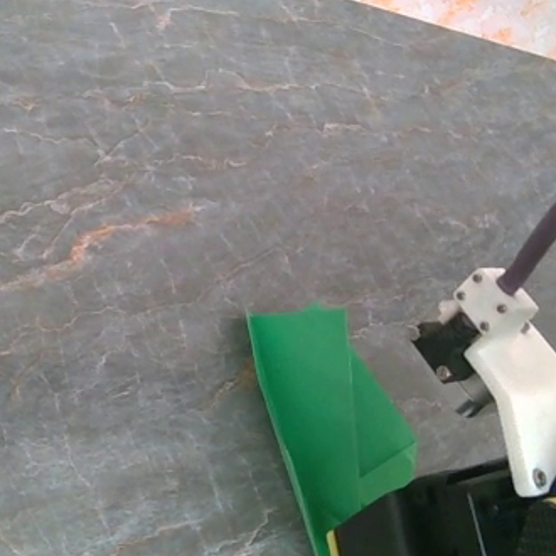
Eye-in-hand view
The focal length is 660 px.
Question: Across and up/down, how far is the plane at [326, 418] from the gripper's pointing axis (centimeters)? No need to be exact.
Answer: Right by 7cm; down by 14cm.

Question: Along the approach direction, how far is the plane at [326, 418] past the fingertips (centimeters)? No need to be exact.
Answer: 21cm.

